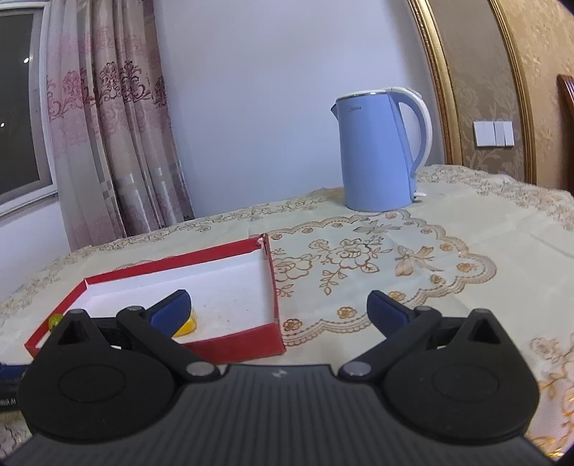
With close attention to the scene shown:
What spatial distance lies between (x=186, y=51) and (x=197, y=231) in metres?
1.136

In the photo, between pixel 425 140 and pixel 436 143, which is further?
pixel 436 143

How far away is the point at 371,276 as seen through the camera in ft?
0.936

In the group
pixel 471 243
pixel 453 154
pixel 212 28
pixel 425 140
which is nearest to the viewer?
pixel 471 243

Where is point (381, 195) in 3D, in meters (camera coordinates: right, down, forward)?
(0.195, -0.062, 0.477)

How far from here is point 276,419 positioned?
4.2 centimetres

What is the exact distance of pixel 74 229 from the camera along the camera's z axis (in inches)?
32.70

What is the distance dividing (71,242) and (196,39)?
115.5cm

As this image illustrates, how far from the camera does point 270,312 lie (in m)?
0.258

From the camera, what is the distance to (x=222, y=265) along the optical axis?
0.369 m

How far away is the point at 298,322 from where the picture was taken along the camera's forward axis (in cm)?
24.2

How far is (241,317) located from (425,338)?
0.710 feet

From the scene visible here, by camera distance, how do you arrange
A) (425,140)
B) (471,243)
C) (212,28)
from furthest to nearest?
(212,28)
(425,140)
(471,243)

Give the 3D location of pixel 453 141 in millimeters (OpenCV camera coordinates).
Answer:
(618, -304, 760)

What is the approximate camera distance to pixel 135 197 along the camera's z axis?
951 millimetres

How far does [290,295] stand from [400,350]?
0.230m

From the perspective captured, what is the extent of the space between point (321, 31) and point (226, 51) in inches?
18.71

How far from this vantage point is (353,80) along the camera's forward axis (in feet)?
3.061

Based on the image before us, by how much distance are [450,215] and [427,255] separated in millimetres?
149

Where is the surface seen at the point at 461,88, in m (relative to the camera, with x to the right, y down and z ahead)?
(0.647, -0.495, 0.681)

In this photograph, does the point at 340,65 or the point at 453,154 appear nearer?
the point at 453,154

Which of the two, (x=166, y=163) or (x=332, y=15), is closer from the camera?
(x=332, y=15)

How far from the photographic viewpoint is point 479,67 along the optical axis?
0.614 m
